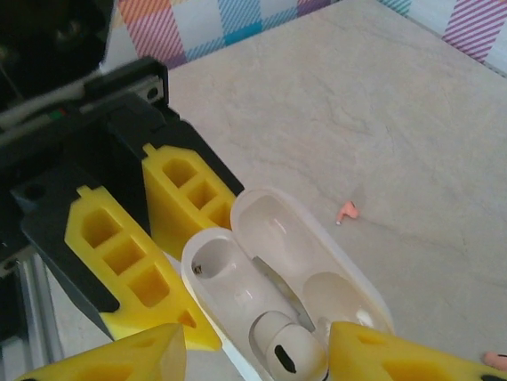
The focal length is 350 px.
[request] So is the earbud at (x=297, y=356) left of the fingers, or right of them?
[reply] Right.
